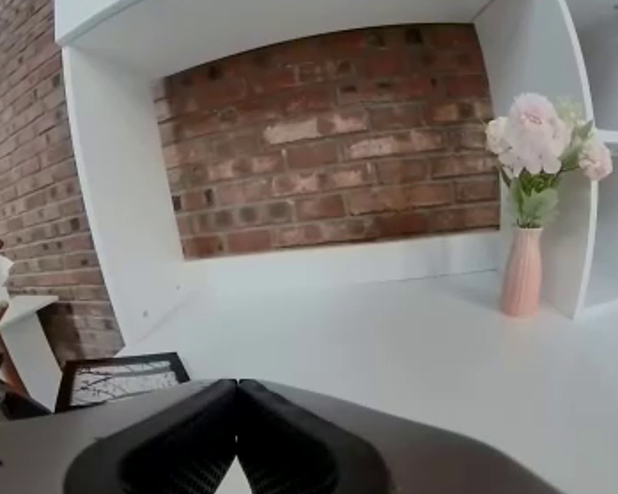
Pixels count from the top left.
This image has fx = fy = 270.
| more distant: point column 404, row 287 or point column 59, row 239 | point column 59, row 239 |
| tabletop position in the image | column 466, row 355 |
